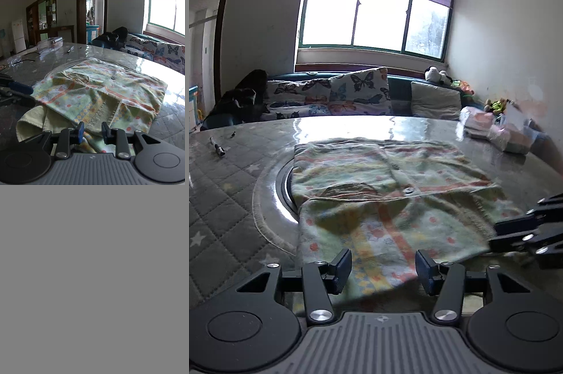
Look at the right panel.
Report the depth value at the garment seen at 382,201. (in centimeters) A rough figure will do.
25
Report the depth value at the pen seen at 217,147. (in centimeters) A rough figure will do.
36
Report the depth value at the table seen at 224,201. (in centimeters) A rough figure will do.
24
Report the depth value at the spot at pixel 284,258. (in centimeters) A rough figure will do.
18
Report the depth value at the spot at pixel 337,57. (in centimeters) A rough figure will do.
231
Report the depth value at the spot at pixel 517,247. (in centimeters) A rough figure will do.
17
